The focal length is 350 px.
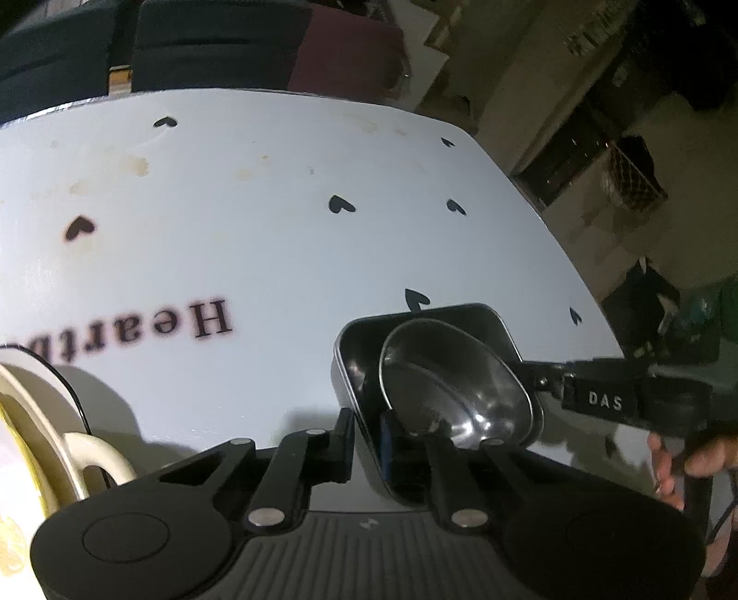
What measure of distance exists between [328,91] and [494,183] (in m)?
1.389

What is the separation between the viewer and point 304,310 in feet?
0.716

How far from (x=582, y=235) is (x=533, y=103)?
938mm

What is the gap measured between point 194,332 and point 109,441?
3.16 inches

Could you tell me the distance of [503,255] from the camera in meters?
0.357

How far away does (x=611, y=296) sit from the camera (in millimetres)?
1357

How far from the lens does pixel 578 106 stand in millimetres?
1469

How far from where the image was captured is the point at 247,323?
19.7cm

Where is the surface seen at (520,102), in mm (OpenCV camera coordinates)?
(963, -1582, 1742)

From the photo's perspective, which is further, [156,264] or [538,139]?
[538,139]

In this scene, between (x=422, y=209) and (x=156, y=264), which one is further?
(x=422, y=209)

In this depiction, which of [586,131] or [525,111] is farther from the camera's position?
[525,111]

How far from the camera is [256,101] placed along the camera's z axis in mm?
321

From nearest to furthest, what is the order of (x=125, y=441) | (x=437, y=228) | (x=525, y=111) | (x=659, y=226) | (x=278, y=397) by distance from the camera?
(x=125, y=441) < (x=278, y=397) < (x=437, y=228) < (x=659, y=226) < (x=525, y=111)

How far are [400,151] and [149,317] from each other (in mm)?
343

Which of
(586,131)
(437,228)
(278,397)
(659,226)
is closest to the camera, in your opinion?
(278,397)

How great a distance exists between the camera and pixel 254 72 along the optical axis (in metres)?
0.538

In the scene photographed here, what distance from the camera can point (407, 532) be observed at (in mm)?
55

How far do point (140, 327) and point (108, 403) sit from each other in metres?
0.048

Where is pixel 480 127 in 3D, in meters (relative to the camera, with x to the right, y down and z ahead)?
(0.767, -1.546, 2.074)

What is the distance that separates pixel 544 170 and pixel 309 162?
2175mm

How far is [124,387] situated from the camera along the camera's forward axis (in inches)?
5.77

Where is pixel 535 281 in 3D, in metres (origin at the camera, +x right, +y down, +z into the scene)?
(0.183, -0.067, 0.361)
